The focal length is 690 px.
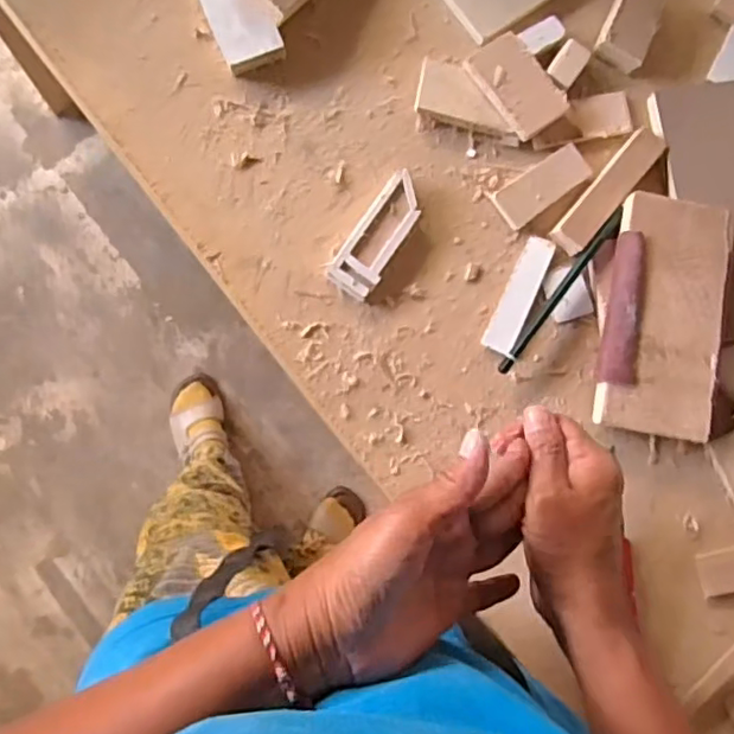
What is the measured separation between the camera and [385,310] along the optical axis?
1.492 ft

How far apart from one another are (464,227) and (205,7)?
0.224 m

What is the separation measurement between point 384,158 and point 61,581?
1.039 m

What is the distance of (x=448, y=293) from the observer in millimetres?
460

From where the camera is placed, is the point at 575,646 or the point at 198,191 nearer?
the point at 575,646

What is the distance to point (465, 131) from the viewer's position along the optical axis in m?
0.467

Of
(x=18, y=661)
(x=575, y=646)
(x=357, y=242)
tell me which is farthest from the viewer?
(x=18, y=661)

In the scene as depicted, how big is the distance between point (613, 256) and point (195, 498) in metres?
0.501

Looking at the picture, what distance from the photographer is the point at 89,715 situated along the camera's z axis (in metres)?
0.268

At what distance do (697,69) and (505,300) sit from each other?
0.234m

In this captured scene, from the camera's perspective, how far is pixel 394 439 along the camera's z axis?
447 millimetres

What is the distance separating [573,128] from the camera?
47.2 cm

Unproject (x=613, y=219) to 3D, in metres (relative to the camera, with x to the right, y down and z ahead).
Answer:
(0.166, -0.099, 0.460)

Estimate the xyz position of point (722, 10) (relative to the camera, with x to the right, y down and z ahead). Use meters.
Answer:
(0.266, -0.267, 0.501)

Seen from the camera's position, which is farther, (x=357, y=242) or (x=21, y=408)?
(x=21, y=408)

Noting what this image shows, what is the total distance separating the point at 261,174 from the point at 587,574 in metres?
0.307

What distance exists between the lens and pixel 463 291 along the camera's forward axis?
1.511 feet

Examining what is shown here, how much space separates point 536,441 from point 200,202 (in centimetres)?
25.8

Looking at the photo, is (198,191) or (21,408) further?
(21,408)

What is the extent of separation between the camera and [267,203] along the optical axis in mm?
449

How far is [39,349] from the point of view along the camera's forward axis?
123.2cm

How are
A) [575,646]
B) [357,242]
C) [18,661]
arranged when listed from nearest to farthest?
1. [575,646]
2. [357,242]
3. [18,661]

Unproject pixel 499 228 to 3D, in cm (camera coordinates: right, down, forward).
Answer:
(9.1, -9.5, 46.6)
